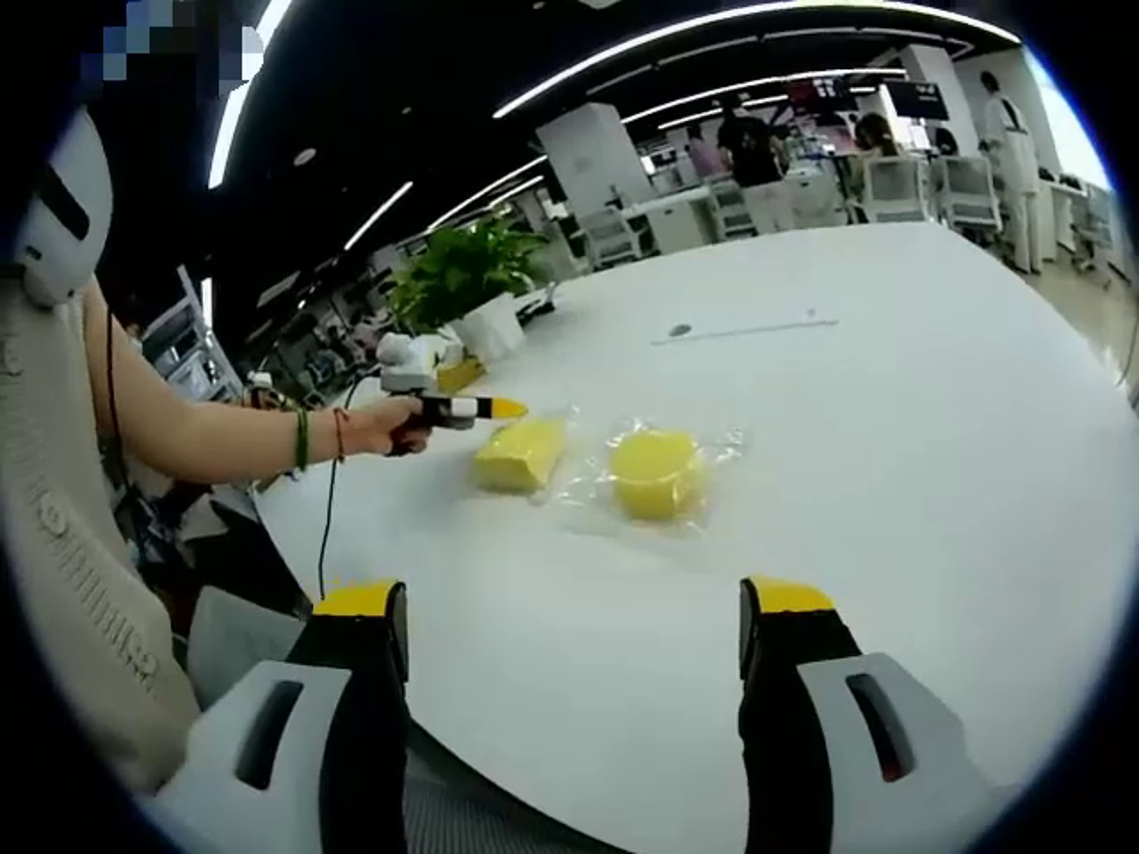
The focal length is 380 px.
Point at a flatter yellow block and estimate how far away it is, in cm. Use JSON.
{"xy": [654, 463], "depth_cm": 29.6}
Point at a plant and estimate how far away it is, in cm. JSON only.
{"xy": [476, 265], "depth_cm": 72.9}
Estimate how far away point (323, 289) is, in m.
4.394
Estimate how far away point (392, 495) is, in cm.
52.8
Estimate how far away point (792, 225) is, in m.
2.176
